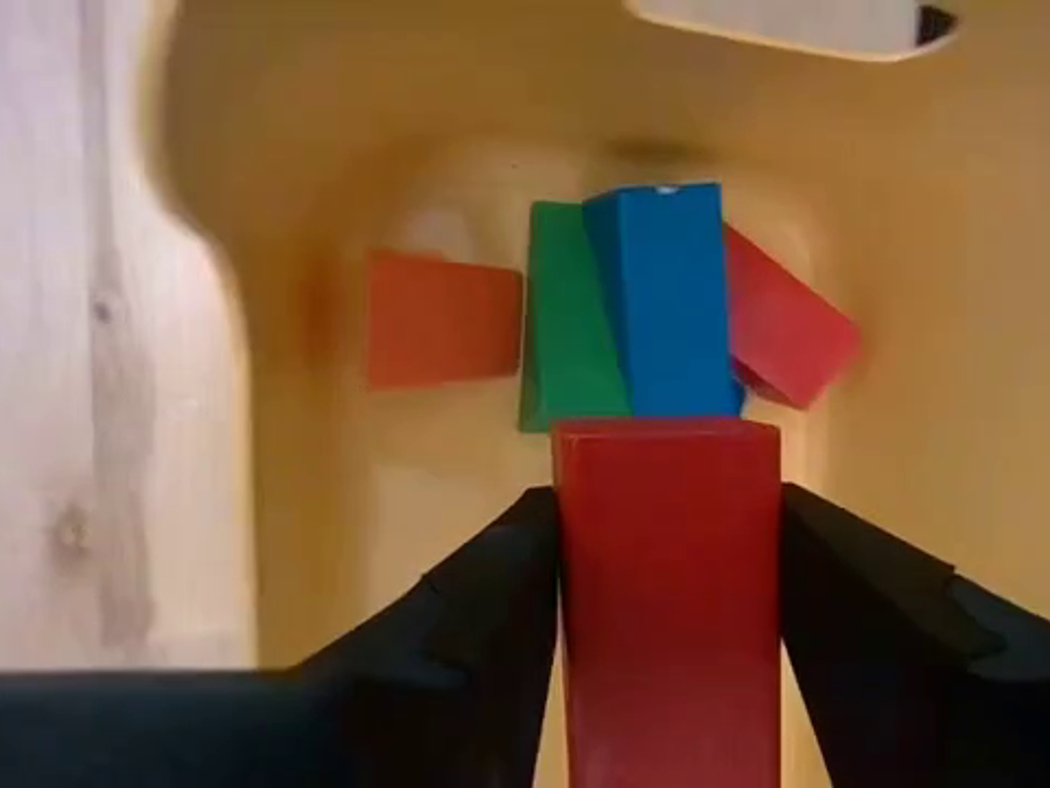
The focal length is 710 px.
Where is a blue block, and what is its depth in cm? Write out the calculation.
Position in the image: (652, 222)
Endpoints: (607, 308), (724, 297)
Span in the image = √((724 - 607)² + (308 - 297)²) = 118 px
True span ≈ 3.1 cm
Distance from the camera = focal length × true span / span in the image = 710 × 3.1 / 118 = 18.7 cm
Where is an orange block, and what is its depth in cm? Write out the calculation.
Position in the image: (442, 305)
Endpoints: (443, 381), (445, 261)
Span in the image = √((445 - 443)² + (381 - 261)²) = 120 px
True span ≈ 3.1 cm
Distance from the camera = focal length × true span / span in the image = 710 × 3.1 / 120 = 18.3 cm
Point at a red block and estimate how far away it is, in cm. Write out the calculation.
Position in the image: (666, 482)
Endpoints: (565, 603), (775, 603)
Span in the image = 775 - 565 = 210 px
True span ≈ 2.7 cm
Distance from the camera = focal length × true span / span in the image = 710 × 2.7 / 210 = 9.1 cm
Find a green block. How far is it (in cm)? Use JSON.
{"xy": [574, 384], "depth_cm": 19.0}
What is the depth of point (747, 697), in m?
0.09
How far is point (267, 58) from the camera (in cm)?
10.2
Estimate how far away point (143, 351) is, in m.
0.18
